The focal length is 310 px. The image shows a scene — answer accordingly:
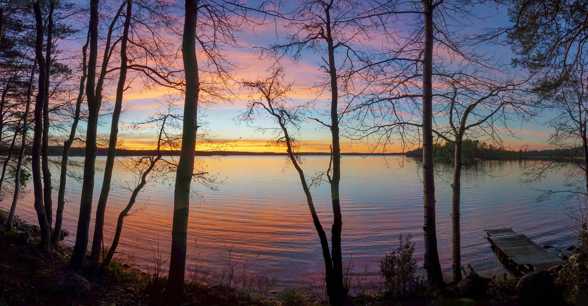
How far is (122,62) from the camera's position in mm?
9383

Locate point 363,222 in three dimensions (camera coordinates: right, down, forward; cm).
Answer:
(513, 509, 2273)

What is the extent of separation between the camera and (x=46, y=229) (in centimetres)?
972

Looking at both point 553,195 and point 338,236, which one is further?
point 553,195

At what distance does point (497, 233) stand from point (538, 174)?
5178 millimetres

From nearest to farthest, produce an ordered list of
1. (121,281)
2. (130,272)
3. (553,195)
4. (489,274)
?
(121,281) → (130,272) → (489,274) → (553,195)

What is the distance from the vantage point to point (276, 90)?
1047cm

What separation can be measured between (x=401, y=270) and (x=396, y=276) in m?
0.75

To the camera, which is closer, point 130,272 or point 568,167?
point 130,272

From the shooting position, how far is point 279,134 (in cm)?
1063

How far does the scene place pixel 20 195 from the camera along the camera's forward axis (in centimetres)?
2600

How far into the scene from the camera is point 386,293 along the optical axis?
7324 millimetres

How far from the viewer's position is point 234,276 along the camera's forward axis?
40.4 feet

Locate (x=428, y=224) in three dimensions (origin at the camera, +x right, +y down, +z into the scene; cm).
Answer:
(352, 186, 809)

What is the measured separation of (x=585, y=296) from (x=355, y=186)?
124 feet

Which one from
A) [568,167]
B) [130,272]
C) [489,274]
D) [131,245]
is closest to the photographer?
[130,272]

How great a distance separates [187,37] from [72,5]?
8658mm

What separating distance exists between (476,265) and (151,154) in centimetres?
1512

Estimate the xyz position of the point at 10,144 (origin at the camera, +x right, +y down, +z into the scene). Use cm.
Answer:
(-1577, -47, 1723)

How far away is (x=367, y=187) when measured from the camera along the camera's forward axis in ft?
139

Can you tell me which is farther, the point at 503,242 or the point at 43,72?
the point at 503,242

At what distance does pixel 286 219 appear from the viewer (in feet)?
79.5

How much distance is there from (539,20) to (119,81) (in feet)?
35.1
